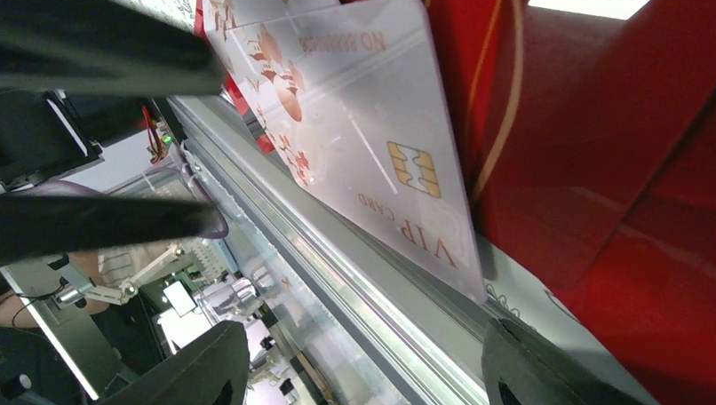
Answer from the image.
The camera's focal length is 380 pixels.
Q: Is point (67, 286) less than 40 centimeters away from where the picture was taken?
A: No.
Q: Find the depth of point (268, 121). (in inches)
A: Measured from the camera, point (268, 121) is 4.8 inches away.
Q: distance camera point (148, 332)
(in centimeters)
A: The camera is separated from point (148, 332) by 370.5 centimeters.
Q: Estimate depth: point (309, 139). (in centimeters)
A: Looking through the camera, point (309, 139) is about 10.0 centimeters away.
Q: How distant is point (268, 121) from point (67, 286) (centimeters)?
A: The distance from point (67, 286) to point (268, 121) is 96.7 centimeters.
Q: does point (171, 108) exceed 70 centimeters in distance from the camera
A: No.
